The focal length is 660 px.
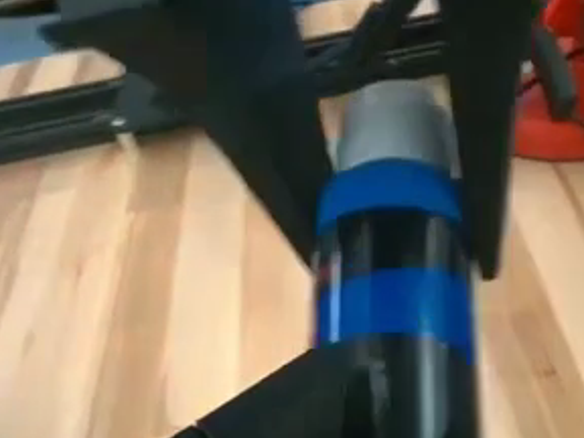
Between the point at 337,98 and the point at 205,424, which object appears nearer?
the point at 205,424

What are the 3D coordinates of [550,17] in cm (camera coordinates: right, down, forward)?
(17.7, -14.0, 43.2)

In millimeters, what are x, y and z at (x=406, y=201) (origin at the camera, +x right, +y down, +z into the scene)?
(23, -3, 129)

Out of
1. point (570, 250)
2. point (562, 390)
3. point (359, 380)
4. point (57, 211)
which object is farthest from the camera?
point (57, 211)

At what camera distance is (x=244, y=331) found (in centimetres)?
39.4

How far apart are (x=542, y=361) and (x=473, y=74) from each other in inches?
9.56

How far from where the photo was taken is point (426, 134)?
0.142m

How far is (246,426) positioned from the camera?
0.074m

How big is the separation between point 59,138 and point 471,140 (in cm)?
52.1

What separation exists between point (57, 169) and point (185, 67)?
1.560ft

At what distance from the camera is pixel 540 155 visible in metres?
0.430

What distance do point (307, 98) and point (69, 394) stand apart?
0.961ft

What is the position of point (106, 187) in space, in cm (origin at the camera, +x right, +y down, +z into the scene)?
(-13.7, -2.3, 54.4)

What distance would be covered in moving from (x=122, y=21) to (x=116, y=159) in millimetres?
456

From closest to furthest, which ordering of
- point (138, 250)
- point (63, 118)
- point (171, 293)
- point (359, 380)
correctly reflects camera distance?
point (359, 380), point (171, 293), point (138, 250), point (63, 118)

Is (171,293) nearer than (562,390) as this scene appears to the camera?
No

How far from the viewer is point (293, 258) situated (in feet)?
1.410

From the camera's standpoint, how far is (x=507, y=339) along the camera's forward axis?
0.336m

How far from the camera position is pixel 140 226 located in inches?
19.58

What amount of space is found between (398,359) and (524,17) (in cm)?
6.4

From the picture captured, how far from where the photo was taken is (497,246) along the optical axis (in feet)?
0.448

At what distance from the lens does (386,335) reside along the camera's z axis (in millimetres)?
113

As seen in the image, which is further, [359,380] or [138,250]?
[138,250]
